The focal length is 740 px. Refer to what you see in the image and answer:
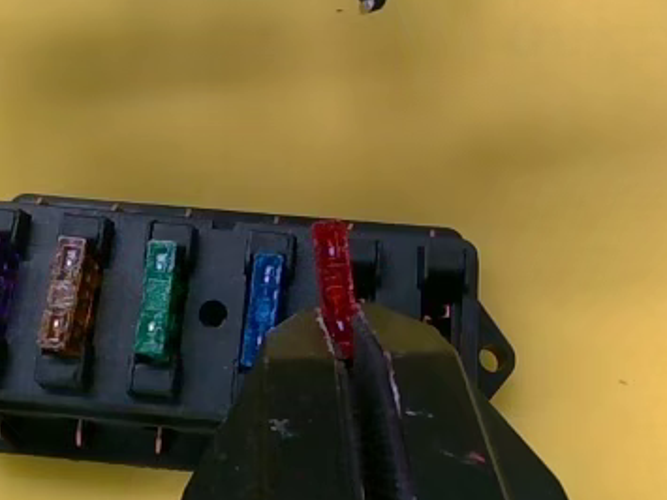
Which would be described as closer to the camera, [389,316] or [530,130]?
[389,316]

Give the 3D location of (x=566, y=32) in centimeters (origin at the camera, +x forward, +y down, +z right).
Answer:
(17.2, -5.0, 5.3)

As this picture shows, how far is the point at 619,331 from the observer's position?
151 millimetres

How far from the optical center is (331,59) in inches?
6.54

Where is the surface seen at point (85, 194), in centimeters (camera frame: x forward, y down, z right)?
(15.0, -1.2, -5.2)

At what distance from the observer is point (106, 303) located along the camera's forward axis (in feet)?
0.41

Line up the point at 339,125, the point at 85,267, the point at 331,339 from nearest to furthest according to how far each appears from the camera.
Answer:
the point at 331,339 → the point at 85,267 → the point at 339,125

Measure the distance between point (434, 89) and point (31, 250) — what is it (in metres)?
0.09

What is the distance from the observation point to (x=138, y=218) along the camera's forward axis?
0.424 feet

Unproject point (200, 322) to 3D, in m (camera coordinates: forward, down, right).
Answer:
(0.125, 0.013, -0.023)

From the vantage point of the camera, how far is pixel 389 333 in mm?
82

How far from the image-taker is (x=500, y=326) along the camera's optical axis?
148 millimetres

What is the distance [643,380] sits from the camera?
0.488ft

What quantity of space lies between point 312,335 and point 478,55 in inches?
4.14

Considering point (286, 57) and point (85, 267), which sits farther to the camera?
point (286, 57)

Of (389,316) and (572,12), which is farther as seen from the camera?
(572,12)

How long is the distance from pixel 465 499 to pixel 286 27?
13.0cm

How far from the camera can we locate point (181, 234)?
126 mm

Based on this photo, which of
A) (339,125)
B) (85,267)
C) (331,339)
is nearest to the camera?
(331,339)

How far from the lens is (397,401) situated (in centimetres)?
7.1

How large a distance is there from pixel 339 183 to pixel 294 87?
2.5 cm

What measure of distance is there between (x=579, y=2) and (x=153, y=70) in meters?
0.10

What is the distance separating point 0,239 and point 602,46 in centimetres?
13.6
